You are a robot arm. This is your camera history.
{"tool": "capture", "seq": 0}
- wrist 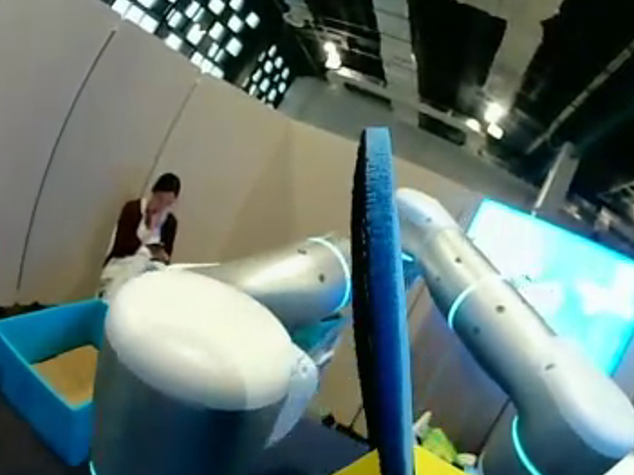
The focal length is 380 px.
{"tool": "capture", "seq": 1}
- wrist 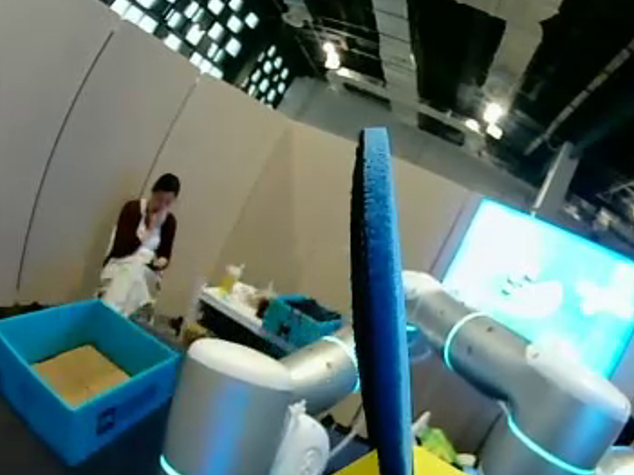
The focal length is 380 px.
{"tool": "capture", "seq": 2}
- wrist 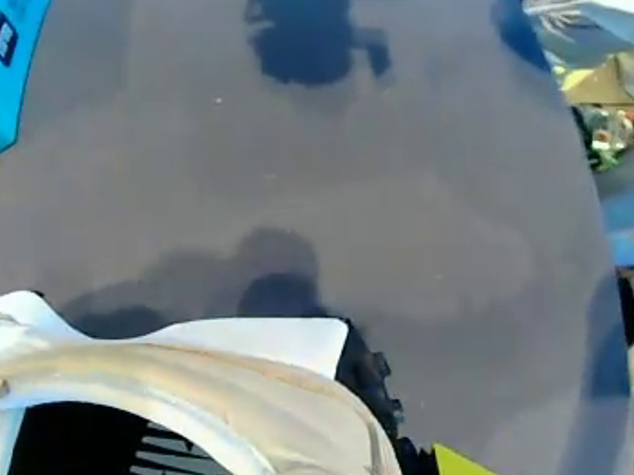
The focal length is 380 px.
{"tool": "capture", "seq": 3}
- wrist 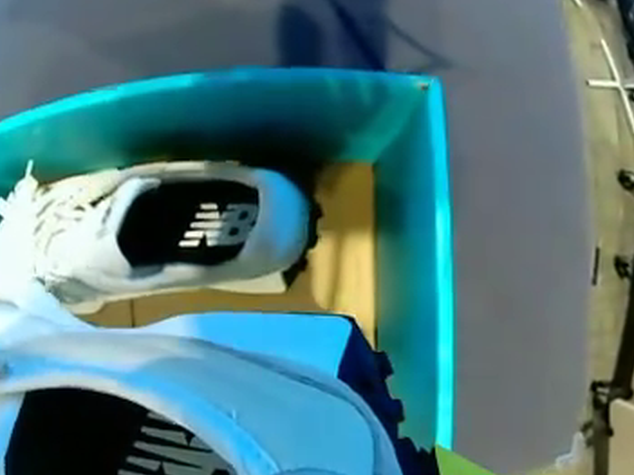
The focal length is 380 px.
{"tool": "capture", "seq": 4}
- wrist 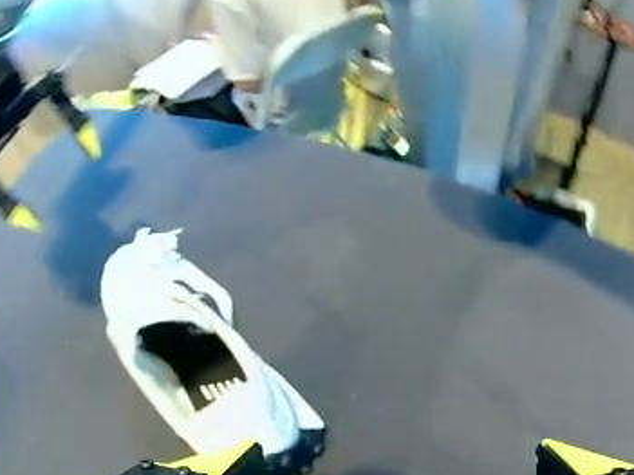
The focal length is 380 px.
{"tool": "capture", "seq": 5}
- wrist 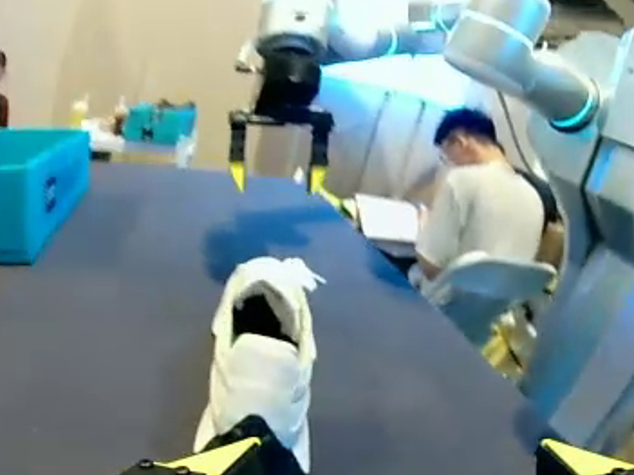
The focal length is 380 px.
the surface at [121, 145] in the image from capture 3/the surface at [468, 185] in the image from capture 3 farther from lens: the surface at [468, 185] in the image from capture 3
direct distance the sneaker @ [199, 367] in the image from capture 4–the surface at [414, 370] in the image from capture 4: 0.2 m
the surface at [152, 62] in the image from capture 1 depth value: 2.1 m
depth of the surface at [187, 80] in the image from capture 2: 0.3 m
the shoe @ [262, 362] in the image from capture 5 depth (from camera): 0.2 m
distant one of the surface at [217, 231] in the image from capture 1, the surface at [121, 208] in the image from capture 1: the surface at [217, 231] in the image from capture 1
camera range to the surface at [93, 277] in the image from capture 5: 0.5 m
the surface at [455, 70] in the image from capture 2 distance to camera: 0.4 m
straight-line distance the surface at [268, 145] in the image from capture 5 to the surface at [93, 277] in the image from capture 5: 2.0 m
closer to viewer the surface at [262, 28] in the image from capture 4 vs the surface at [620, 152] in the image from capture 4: the surface at [262, 28] in the image from capture 4
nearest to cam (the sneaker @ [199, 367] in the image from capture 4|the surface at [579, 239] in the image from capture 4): the sneaker @ [199, 367] in the image from capture 4
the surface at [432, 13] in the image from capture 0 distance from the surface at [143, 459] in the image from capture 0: 6.9 m
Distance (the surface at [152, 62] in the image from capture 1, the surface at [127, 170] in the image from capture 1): 0.7 m
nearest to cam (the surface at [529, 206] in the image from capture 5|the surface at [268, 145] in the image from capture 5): the surface at [529, 206] in the image from capture 5
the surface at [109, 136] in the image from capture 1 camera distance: 2.1 m
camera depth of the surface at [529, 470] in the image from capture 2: 0.3 m
